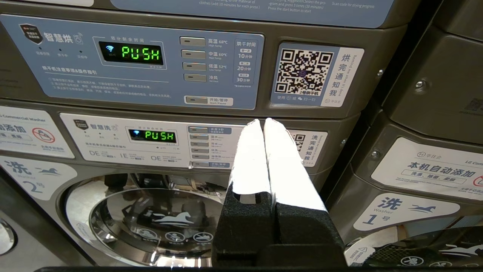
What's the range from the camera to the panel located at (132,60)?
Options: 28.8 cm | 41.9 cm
28.8 cm
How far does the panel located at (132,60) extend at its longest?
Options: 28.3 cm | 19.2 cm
28.3 cm
